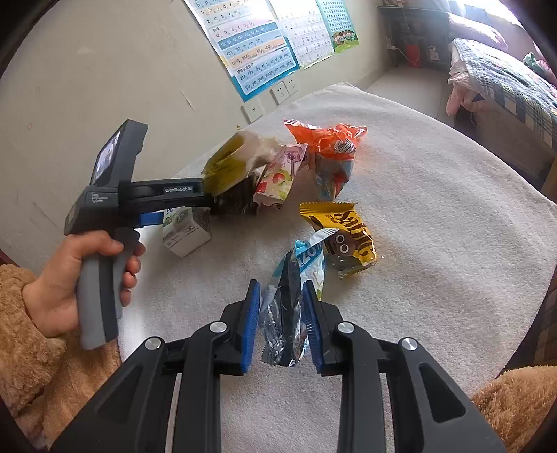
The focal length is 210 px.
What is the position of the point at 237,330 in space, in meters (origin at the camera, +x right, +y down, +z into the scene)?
(-0.016, 0.037, 0.077)

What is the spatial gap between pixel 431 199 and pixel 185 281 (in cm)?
28.8

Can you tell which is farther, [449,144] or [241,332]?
[449,144]

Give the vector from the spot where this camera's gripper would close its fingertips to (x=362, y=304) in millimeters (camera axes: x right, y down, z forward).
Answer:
(65, 18, 24)

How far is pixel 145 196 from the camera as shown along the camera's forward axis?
156 millimetres

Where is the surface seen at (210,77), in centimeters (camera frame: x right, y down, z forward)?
(-24.2, -55.4, 57.8)

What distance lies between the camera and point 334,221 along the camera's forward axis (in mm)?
175

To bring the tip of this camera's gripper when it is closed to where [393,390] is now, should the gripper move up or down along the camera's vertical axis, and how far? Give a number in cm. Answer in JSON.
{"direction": "down", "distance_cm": 1.8}

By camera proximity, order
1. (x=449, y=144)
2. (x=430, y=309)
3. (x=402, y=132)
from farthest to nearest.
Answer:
(x=402, y=132)
(x=449, y=144)
(x=430, y=309)

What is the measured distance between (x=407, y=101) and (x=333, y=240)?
4.913ft

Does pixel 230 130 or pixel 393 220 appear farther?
pixel 230 130

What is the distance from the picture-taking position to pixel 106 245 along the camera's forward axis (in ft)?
0.454

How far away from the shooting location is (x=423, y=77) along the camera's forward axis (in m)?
1.168

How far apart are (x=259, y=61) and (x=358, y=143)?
74.6 centimetres

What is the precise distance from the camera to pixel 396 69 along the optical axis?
1.377 m

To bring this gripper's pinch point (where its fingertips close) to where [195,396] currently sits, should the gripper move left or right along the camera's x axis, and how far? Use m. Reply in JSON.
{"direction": "left", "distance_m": 0.024}

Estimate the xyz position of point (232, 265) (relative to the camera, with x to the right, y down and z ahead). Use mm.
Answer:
(-49, 32, 223)

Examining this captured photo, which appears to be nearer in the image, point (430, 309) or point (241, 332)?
point (241, 332)

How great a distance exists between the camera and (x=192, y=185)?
19.5cm

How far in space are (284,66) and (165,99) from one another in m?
0.564

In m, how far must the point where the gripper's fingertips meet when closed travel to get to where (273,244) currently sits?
0.092

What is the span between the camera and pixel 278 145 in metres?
0.222

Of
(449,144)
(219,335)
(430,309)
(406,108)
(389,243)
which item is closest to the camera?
(219,335)

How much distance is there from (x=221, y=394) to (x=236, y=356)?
5.24 inches

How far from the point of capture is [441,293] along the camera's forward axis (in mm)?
129

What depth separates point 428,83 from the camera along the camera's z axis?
3.612 ft

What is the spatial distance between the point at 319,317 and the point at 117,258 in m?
0.177
